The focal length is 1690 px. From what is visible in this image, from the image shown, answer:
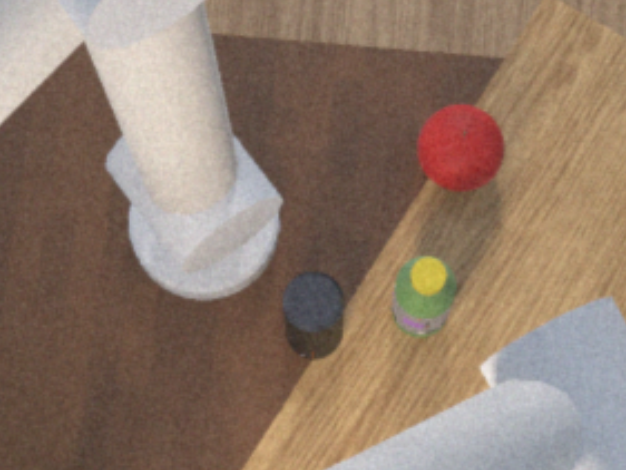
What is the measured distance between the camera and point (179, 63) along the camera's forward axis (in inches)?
42.42

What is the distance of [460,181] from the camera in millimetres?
1555

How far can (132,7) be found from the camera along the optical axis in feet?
2.99

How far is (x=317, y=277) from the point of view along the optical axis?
145.0 cm

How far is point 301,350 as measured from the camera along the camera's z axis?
60.46 inches

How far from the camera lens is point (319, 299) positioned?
56.91 inches

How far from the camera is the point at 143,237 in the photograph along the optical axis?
5.131 ft

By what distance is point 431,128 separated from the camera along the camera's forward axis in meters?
1.56

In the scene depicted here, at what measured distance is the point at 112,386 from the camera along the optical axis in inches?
61.58
